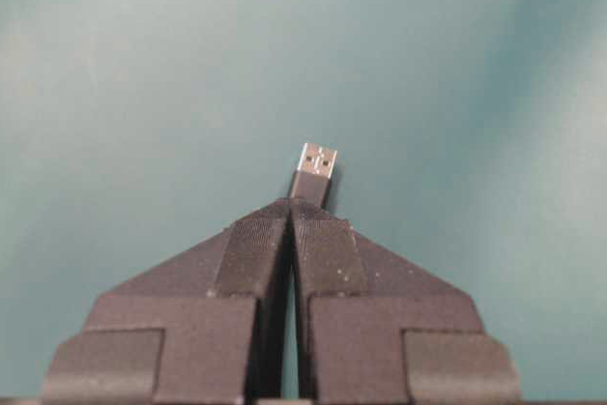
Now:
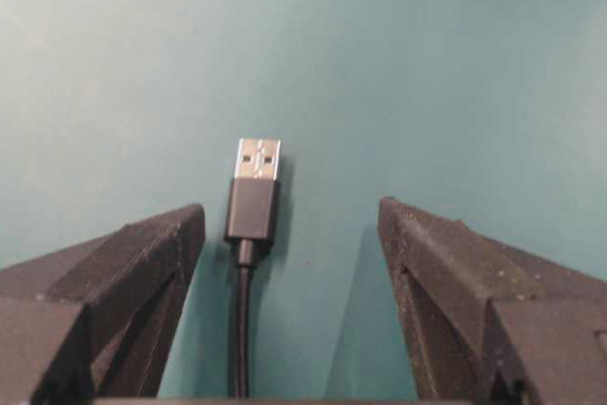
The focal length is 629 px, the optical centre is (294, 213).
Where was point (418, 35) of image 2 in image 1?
[468, 118]
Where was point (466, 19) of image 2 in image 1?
[506, 115]
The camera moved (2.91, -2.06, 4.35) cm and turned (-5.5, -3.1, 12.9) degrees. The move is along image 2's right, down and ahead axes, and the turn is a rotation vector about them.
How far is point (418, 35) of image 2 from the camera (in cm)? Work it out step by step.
In image 1: (468, 118)
Lens distortion: small
Corrected for the turn = (468, 118) rotated by (5.5, 3.1, -12.9) degrees = (476, 11)
Disparity in x = 476 - 418 = 58 px
Pixels from centre = 476 - 294 = 182 px
Depth = (focal length · move right - pixels from centre · move ahead) / disparity = (629 · 2.91 - 182 · 4.35) / 58 = (1830.39 - 791.7) / 58 = 1038.69 / 58 = 17.9 cm
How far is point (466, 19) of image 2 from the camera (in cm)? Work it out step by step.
In image 1: (506, 115)
Lens distortion: small
Corrected for the turn = (506, 115) rotated by (5.5, 3.1, -12.9) degrees = (514, -1)
Disparity in x = 514 - 466 = 48 px
Pixels from centre = 514 - 294 = 220 px
Depth = (focal length · move right - pixels from centre · move ahead) / disparity = (629 · 2.91 - 220 · 4.35) / 48 = (1830.39 - 957) / 48 = 873.39 / 48 = 18.2 cm
